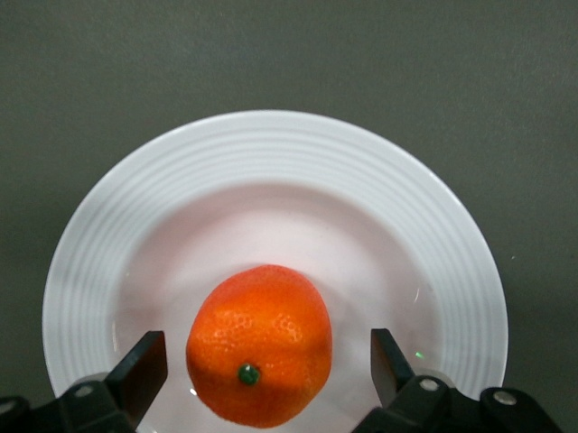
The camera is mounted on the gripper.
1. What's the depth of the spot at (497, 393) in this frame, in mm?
98mm
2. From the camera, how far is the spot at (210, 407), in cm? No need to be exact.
14cm
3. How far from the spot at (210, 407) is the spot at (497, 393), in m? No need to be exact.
0.10m
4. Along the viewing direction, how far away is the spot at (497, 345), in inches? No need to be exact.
6in
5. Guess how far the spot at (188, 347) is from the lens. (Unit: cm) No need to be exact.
14cm
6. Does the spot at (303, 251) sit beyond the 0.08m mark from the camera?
yep
